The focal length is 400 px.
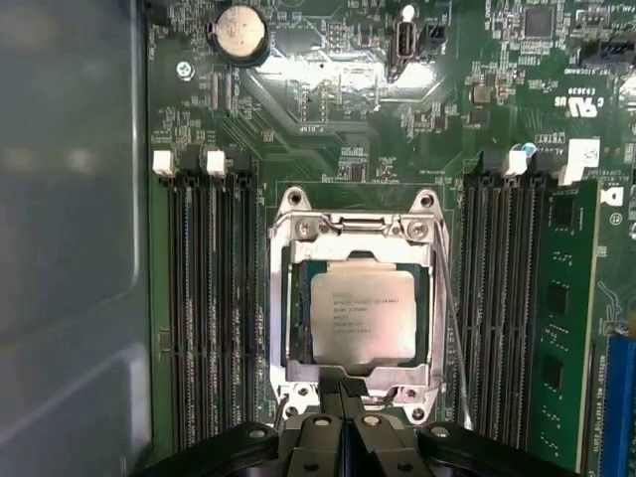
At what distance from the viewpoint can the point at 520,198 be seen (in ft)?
0.538

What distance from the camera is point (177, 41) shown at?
0.165 m

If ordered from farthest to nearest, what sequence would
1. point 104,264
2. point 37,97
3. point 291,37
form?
point 291,37 → point 104,264 → point 37,97

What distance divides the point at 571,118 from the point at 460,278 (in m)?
0.083

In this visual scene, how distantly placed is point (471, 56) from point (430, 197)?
0.202 feet

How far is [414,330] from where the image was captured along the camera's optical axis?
16.6 cm

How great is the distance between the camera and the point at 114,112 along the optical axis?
5.77 inches

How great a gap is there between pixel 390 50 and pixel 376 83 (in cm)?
1.5

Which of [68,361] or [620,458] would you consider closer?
[68,361]

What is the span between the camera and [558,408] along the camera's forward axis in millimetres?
154

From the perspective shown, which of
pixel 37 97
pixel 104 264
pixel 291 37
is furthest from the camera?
pixel 291 37

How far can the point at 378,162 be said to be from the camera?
6.63 inches

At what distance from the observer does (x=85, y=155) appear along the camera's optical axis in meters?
0.129

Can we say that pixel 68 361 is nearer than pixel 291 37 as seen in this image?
Yes

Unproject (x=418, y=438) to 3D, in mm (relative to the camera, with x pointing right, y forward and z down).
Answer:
(27, 103, 51)

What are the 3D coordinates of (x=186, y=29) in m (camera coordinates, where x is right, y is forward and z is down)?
(-0.055, 0.164, -0.091)

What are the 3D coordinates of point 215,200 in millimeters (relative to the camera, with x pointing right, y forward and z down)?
(-43, 166, -19)

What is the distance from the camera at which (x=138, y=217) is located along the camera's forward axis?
6.48 inches

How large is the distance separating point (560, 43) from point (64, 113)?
0.626 feet

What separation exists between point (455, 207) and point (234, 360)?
0.118 meters

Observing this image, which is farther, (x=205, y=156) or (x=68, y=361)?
(x=205, y=156)

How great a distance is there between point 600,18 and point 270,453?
20.7 centimetres

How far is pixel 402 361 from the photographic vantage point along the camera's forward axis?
0.168 meters
